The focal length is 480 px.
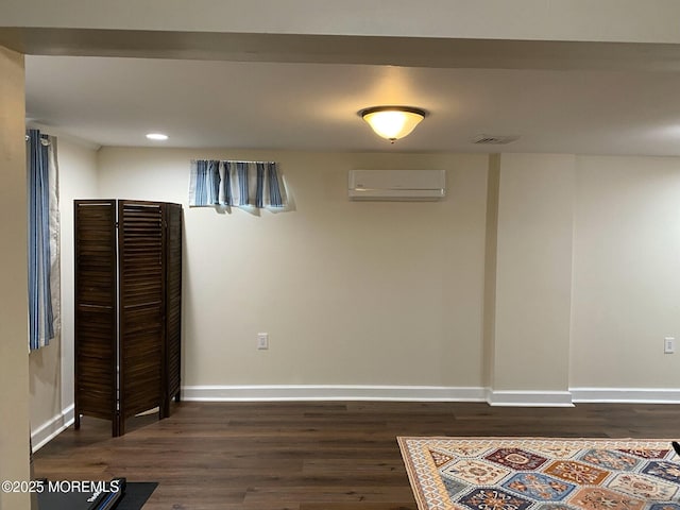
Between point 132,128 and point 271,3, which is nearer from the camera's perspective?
point 271,3

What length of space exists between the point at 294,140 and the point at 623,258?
3054mm

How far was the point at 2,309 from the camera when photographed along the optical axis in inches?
46.7

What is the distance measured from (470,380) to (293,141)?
2.58 meters

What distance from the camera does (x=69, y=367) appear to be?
143 inches

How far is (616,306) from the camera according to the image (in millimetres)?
4234

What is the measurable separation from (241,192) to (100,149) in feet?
4.02

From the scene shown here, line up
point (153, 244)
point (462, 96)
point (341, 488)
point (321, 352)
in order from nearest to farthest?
point (462, 96)
point (341, 488)
point (153, 244)
point (321, 352)

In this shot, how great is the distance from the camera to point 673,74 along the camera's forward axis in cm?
195

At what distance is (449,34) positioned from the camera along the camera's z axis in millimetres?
1095

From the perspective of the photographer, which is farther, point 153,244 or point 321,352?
point 321,352

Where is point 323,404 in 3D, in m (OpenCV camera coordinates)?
(-0.14, 1.29, 4.10)

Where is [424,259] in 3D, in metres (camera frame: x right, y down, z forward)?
(0.74, 0.04, 4.19)

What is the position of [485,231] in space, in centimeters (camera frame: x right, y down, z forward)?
(128, -21, 420)

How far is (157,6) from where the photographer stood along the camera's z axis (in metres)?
1.09

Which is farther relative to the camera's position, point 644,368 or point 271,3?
point 644,368

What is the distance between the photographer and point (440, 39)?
1.10 m

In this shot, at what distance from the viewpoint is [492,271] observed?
13.5 ft

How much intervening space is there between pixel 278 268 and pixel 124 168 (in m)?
1.54

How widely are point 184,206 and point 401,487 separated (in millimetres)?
2762

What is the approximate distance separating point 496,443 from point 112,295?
287 cm

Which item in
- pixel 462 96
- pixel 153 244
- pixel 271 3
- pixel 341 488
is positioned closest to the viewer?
pixel 271 3

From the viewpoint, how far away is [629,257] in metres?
4.22
